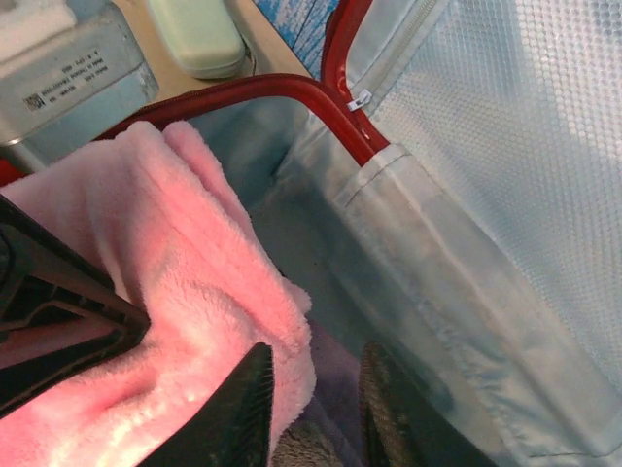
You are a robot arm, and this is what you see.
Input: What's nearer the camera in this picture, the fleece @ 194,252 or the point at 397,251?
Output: fleece @ 194,252
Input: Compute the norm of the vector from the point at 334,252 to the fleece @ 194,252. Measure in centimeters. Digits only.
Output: 18.8
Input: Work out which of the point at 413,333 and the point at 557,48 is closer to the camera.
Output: point at 557,48
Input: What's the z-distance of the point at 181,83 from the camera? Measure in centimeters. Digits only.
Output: 37.9
